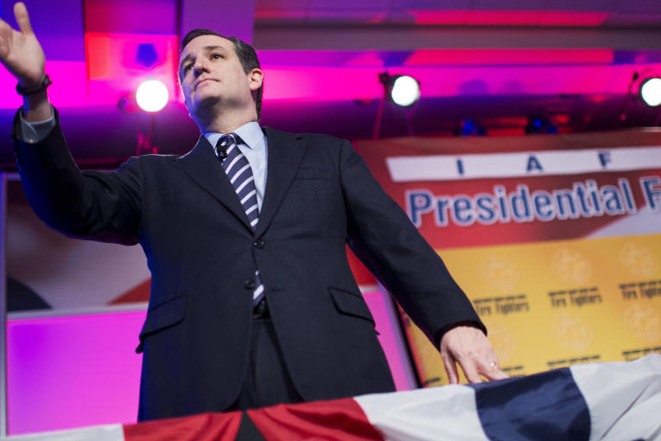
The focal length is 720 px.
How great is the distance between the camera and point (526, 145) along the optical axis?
4.07 metres

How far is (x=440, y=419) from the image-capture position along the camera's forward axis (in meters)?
1.08

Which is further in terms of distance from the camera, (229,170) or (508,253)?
(508,253)

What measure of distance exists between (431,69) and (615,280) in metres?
1.47

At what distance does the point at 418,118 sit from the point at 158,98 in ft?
5.31

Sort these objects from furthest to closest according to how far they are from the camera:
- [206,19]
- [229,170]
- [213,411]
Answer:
[206,19] > [229,170] > [213,411]

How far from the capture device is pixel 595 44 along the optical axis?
13.2 feet

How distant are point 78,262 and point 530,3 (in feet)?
8.85

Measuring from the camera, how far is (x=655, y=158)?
415 centimetres

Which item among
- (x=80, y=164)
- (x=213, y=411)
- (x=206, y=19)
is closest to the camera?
(x=213, y=411)

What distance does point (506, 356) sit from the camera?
326 centimetres

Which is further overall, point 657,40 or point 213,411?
point 657,40

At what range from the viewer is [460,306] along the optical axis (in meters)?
1.31

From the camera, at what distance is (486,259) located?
11.7 feet

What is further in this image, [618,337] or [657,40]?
[657,40]

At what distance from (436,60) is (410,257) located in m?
2.73

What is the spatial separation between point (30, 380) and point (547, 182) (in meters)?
2.82

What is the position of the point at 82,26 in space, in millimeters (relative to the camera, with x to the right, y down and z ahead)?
(-1110, -868, 3230)

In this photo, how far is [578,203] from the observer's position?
390 cm

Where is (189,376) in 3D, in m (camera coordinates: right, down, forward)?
(-0.24, 0.26, 1.21)

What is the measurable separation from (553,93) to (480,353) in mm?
3372

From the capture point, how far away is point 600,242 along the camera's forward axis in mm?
3746

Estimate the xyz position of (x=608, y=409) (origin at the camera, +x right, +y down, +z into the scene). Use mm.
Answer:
(440, 299, 1132)
